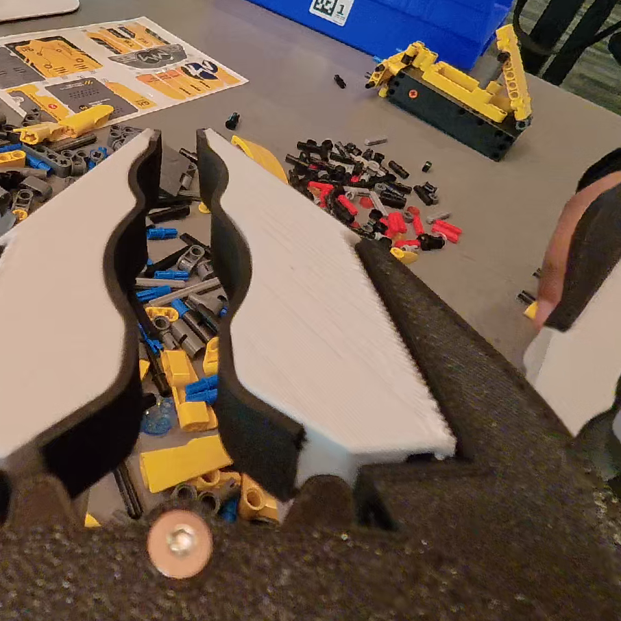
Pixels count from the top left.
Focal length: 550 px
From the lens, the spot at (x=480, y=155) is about 46.9 cm away.
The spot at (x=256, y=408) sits 7.4 cm from the camera.
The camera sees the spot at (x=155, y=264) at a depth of 24.9 cm.
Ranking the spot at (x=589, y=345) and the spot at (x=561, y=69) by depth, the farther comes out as the spot at (x=561, y=69).
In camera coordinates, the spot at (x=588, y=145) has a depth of 56.1 cm.
